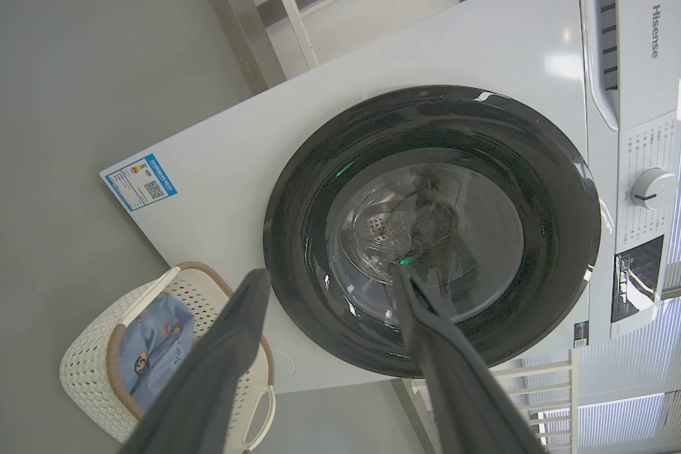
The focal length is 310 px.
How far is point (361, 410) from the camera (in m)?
1.229
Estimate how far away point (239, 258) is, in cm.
53.3
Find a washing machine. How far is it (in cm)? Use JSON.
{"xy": [454, 155], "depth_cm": 40.5}
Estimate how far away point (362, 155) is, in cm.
40.2
